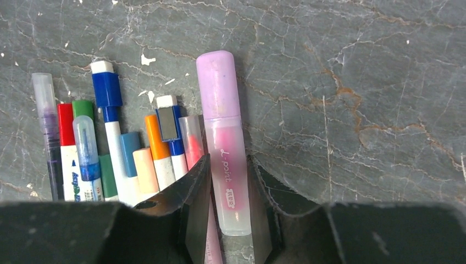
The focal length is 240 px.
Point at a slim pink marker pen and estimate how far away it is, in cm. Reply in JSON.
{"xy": [214, 62], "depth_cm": 14.2}
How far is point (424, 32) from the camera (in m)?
0.139
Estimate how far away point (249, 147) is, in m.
0.160
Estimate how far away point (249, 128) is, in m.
0.159
